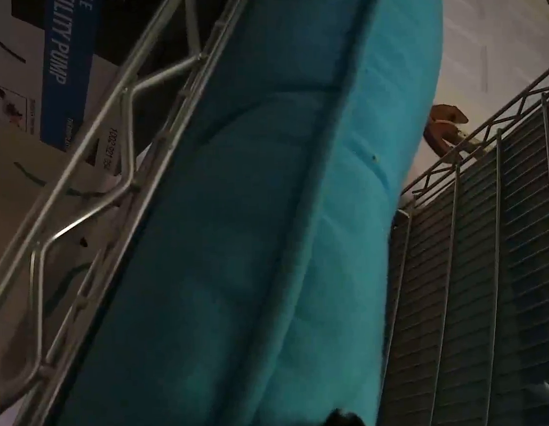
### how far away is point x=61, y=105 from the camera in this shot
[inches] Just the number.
15.6

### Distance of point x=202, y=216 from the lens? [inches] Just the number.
5.0

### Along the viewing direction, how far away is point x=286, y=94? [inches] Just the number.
6.3

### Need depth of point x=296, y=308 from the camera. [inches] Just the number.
4.7

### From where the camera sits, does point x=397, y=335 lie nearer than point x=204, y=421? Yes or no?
No.

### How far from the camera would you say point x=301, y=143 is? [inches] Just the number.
5.7

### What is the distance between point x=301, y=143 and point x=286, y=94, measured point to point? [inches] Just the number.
0.9

